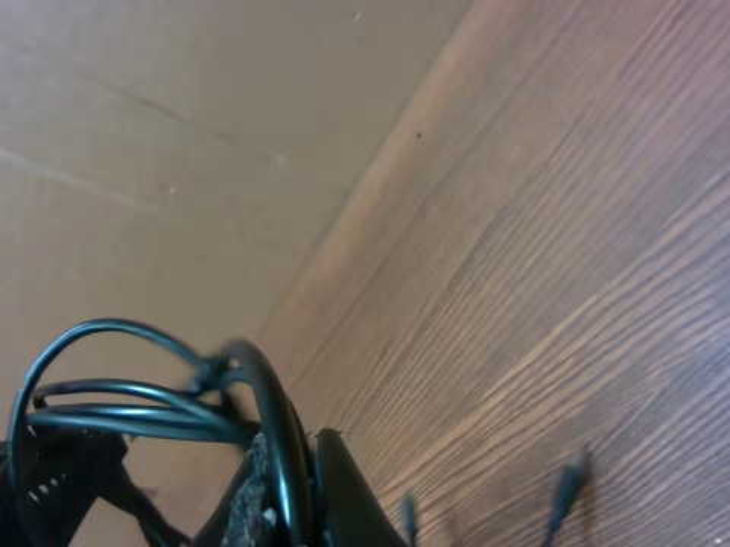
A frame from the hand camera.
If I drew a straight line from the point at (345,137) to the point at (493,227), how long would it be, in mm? 278
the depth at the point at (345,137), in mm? 639
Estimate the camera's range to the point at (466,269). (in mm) 448
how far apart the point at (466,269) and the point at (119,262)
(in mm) 504
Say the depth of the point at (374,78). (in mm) 600
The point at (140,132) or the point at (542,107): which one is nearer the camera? point at (542,107)
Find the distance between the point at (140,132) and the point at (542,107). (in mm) 449
